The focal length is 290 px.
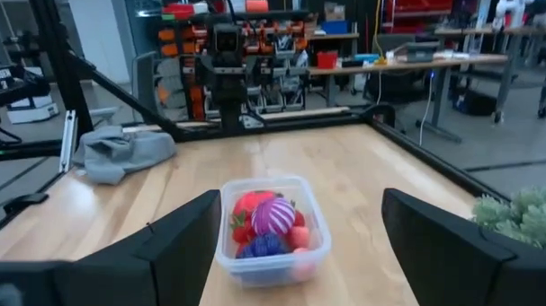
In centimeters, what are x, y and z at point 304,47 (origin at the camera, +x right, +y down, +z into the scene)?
(26.8, -90.4, 247.4)

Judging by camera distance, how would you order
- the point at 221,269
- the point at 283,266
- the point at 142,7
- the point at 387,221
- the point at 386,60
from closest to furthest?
the point at 387,221 → the point at 283,266 → the point at 221,269 → the point at 386,60 → the point at 142,7

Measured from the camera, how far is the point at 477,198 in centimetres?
43.8

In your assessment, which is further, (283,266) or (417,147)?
(417,147)

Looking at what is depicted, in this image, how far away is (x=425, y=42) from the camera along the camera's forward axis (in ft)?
8.945

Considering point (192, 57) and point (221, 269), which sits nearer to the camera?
point (221, 269)

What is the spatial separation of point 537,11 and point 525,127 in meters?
1.258

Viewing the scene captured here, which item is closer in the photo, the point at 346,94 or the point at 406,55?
the point at 406,55

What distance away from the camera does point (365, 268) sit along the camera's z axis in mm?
329

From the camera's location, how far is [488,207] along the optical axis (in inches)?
9.44

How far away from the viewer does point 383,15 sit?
375.0cm

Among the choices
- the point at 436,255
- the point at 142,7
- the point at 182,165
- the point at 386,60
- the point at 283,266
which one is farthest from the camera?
the point at 142,7

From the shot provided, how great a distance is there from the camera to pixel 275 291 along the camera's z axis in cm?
30.8

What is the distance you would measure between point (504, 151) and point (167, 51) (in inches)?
122.20

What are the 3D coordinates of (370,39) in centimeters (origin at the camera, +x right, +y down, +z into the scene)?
(126.0, -148.3, 375.7)

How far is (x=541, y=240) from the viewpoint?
185mm

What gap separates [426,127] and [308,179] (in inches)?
123.01

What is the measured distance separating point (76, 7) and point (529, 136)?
615.2cm

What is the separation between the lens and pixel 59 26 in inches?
24.38

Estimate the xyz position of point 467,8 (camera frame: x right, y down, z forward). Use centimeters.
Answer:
(251.4, -187.4, 372.3)

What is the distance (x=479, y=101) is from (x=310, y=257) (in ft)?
13.523

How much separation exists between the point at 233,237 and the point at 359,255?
0.156 meters

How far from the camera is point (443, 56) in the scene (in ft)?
8.819
